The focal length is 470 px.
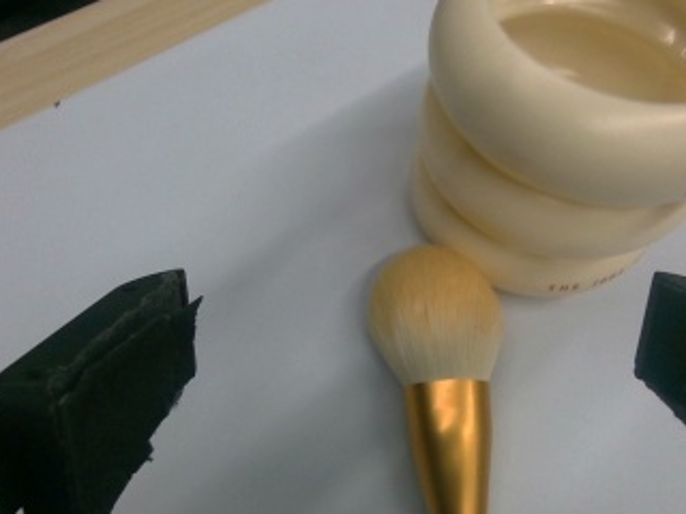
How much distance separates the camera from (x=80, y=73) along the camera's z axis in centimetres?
28.5

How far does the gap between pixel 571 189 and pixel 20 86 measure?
30.6 cm

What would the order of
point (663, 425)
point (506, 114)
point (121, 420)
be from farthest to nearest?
1. point (663, 425)
2. point (506, 114)
3. point (121, 420)

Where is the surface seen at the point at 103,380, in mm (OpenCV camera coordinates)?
(-32, 17, 65)

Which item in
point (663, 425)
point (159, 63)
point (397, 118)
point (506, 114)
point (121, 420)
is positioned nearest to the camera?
point (121, 420)

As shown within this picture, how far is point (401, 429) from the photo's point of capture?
16.9 centimetres

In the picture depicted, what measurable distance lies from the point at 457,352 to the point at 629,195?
0.07 metres

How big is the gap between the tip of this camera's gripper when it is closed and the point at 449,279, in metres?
0.05

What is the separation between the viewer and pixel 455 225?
0.17m

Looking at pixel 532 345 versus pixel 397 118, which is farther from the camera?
pixel 397 118

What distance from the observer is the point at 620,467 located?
160 millimetres

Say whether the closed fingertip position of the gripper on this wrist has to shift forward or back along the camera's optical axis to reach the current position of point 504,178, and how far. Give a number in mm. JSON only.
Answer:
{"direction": "forward", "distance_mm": 21}

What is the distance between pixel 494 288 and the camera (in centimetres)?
19.2

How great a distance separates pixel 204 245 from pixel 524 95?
14.4 cm

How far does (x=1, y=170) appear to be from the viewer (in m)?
0.23

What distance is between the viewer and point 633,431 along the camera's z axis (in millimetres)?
165

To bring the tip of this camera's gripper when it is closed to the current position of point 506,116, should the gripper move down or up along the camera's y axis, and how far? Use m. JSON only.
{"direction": "up", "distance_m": 0.044}

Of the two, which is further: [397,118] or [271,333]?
[397,118]

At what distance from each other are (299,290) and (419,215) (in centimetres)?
5.8

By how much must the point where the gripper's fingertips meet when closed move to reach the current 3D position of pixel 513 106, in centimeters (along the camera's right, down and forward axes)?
(2.6, -4.6, 0.2)

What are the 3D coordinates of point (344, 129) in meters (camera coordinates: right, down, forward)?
(0.001, -0.064, 0.234)

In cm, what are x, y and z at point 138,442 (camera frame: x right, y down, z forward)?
(-3.1, 2.8, 7.2)

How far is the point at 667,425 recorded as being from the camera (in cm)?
16.6

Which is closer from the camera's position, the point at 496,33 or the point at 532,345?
the point at 496,33

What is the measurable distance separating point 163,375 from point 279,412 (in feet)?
0.34

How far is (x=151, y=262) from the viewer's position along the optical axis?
7.99 inches

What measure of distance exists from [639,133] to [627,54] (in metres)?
0.09
